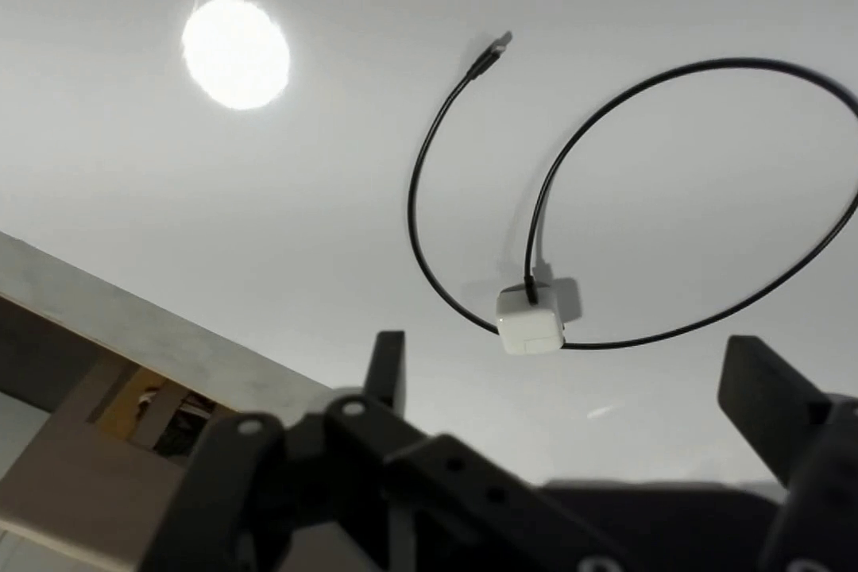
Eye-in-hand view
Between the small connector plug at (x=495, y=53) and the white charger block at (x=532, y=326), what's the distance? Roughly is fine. 19 centimeters
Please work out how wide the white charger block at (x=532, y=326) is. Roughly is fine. 5 centimeters
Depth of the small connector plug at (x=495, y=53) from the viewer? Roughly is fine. 32 centimeters
